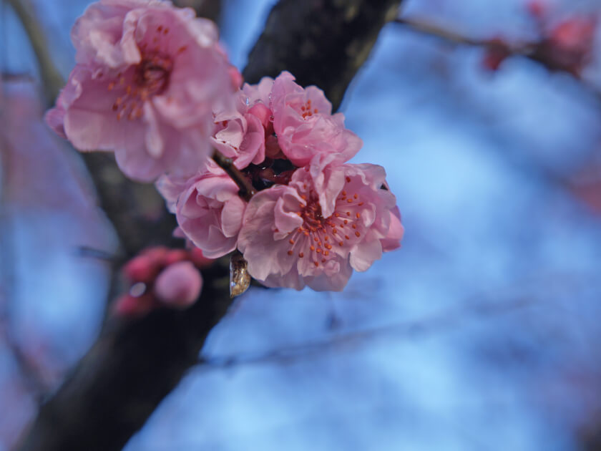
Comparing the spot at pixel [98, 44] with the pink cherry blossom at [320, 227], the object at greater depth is the pink cherry blossom at [320, 227].
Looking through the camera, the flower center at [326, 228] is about 82 mm away.
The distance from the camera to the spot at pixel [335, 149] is 74 mm.
